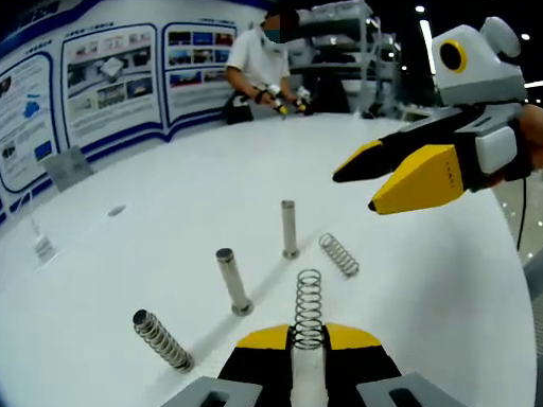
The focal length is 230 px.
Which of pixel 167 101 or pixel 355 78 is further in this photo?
pixel 355 78

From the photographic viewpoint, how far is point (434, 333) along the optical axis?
0.368 feet

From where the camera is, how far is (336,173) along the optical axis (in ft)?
0.546

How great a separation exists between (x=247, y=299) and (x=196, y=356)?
0.061m

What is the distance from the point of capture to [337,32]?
6.700 ft

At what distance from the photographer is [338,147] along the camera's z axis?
0.585 metres

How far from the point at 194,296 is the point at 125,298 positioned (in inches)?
3.14

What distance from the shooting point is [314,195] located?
0.331 meters

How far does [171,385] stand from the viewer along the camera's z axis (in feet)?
0.340

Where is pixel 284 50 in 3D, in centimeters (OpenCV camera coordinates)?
(5.6, -112.1, 136.6)

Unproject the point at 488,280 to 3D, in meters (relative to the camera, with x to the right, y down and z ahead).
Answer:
(0.214, 0.074, 0.135)

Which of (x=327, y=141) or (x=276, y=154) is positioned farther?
(x=327, y=141)

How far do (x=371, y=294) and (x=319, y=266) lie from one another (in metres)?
0.056

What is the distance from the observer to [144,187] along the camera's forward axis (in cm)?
45.1

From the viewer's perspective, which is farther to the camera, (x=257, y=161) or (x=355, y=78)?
(x=355, y=78)

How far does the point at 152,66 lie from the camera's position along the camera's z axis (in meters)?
1.627

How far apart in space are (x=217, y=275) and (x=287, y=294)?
0.070 meters

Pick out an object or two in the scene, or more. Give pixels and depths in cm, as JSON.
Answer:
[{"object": "flat white workbench", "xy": [455, 310], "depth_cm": 12.3}]
